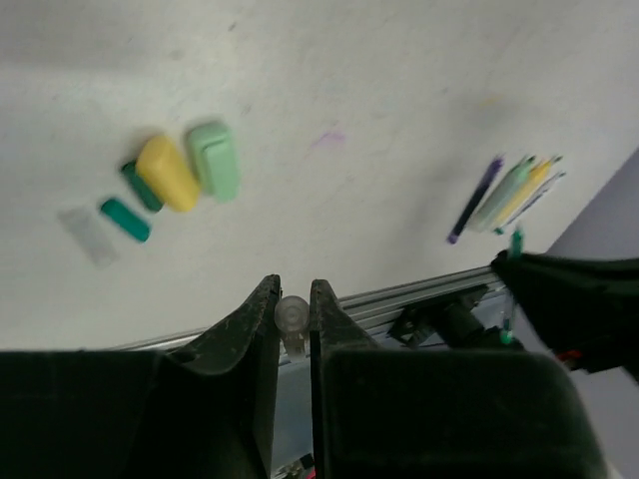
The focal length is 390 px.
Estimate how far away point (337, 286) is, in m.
0.42
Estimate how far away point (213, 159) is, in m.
0.21
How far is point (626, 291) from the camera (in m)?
0.26
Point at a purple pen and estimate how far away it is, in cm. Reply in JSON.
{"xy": [495, 165], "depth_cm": 40.5}
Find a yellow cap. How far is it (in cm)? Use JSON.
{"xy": [161, 165], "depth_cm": 19.8}
